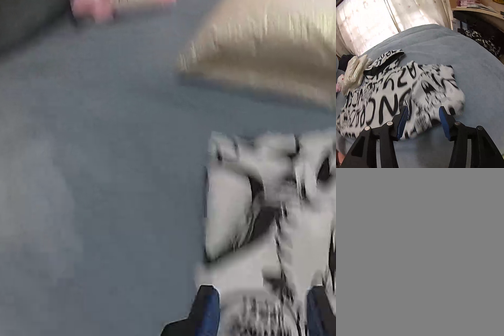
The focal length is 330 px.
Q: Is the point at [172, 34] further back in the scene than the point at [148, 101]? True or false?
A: true
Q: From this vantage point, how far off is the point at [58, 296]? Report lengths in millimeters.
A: I'd estimate 252 millimeters.
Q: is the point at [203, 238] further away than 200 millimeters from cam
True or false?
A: true
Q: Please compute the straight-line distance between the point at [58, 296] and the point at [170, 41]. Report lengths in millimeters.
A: Best guess: 511 millimeters.
